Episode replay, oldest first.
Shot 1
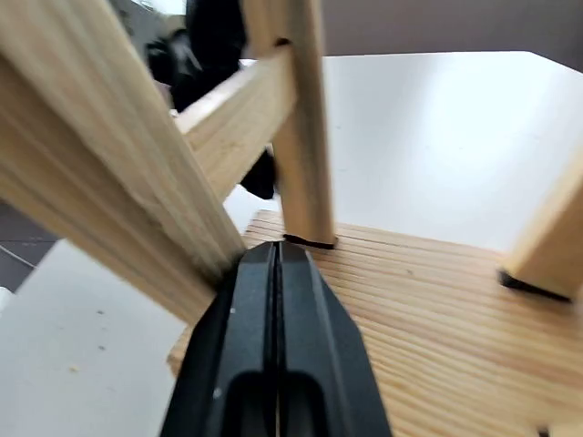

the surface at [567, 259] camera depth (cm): 14
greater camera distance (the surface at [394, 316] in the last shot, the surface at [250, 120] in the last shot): surface at [394, 316] in the last shot
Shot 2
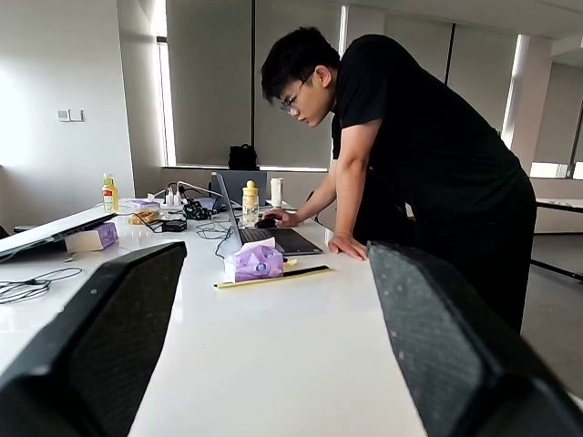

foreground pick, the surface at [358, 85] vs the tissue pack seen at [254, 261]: tissue pack seen at [254, 261]
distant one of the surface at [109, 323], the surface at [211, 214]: surface at [211, 214]
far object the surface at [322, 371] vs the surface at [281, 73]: surface at [281, 73]
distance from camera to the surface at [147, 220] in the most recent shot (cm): 113
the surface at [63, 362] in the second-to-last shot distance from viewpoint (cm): 18
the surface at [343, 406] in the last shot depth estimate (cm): 30
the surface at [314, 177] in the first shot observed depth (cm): 17
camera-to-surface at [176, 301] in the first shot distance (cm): 8
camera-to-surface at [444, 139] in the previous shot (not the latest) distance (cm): 37
